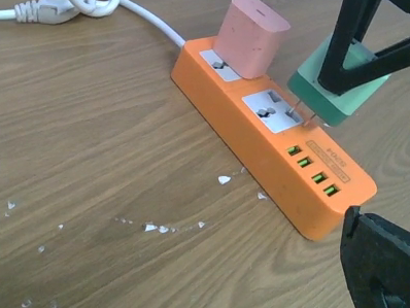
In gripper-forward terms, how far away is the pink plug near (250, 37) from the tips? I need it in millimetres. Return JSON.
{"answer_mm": 191}

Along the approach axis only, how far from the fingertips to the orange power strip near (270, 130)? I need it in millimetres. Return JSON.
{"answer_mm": 151}

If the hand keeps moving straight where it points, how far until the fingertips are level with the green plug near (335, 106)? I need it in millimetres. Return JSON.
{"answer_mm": 143}

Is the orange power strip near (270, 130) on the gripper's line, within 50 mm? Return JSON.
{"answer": false}

